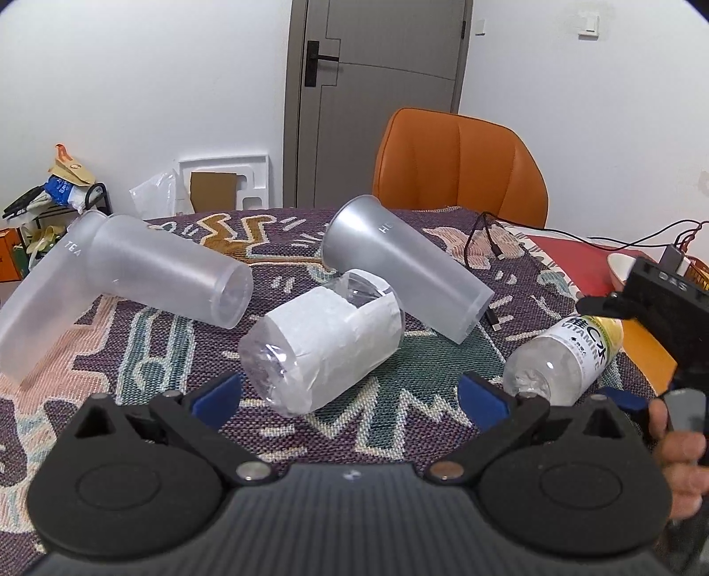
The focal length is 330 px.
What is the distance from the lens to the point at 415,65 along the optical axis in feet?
4.107

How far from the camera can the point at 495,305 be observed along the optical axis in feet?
1.020

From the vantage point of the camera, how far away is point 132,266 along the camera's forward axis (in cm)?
23.1

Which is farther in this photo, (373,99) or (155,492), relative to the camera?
(373,99)

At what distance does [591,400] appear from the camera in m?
0.080

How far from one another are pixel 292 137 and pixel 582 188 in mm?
1209

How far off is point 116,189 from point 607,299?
6.114ft

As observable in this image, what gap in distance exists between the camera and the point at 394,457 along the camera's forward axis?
0.591 ft

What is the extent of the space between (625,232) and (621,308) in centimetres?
76.4

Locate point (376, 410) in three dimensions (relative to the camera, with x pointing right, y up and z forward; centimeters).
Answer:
(1.7, -7.4, 20.5)

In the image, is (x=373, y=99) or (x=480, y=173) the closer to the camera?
(x=480, y=173)

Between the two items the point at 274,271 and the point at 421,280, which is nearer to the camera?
the point at 421,280

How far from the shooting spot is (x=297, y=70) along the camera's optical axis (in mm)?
1188

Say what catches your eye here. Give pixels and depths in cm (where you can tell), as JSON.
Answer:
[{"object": "black cable", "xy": [496, 250]}, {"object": "grey-bottomed frosted cup", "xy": [399, 265], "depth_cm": 26.5}, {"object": "lemon vitamin bottle", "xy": [566, 359], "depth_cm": 18.0}, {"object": "orange chair", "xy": [461, 163], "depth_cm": 69.8}]

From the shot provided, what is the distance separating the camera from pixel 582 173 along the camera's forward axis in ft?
2.512

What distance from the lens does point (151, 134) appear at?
1.212 meters

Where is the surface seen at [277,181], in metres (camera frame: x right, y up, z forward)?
(-0.354, 0.554, 1.503)

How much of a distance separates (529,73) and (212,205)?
149.2 centimetres
